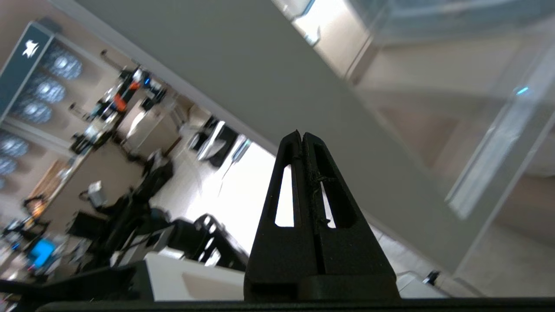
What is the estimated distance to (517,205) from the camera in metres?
0.768

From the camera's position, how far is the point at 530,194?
0.748m

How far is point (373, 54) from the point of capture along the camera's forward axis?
27.71 inches

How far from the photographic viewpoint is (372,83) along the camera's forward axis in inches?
26.03
